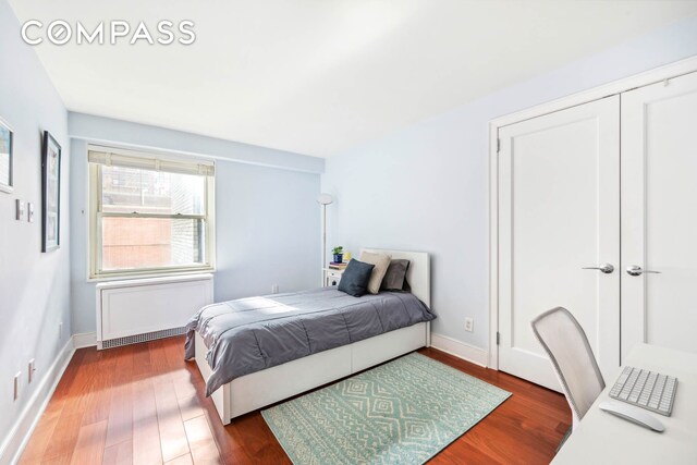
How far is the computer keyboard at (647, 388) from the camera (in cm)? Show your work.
Opposite edges: (616, 379), (675, 399)
Real size ≈ 20.0 cm
Apparent size = √((675 − 616)² + (399 − 379)²) = 62 px
Focal length ≈ 300 px
Depth = focal length × real size ÷ apparent size = 300 × 20.0 ÷ 62 = 96.8 cm
